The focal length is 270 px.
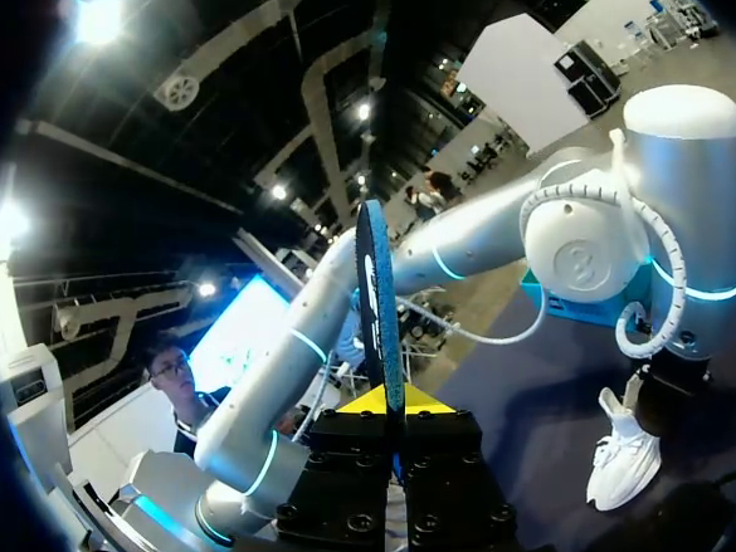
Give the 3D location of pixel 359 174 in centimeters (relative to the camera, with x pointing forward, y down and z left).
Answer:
(757.5, -306.1, 31.4)

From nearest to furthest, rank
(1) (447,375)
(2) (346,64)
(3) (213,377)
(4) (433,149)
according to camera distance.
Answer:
(3) (213,377), (1) (447,375), (2) (346,64), (4) (433,149)

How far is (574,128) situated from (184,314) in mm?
10660

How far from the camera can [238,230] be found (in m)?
6.170

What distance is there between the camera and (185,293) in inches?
230.64

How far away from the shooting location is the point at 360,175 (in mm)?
7567

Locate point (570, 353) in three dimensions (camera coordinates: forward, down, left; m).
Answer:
(0.495, 0.191, -0.497)

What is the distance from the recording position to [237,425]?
29.8 cm

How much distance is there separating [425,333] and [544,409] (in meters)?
3.060

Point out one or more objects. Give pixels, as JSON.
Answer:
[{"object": "insole", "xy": [378, 306]}, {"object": "shoe", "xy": [622, 464]}]

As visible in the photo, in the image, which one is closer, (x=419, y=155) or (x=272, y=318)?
(x=272, y=318)

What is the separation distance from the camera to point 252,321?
1.751m

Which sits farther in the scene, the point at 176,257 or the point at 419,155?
the point at 419,155

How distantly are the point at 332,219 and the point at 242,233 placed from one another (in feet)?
8.625

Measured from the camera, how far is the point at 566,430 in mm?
358

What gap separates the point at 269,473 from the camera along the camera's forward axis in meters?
0.273

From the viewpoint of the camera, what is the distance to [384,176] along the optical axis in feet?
24.646

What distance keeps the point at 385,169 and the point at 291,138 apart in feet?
10.239
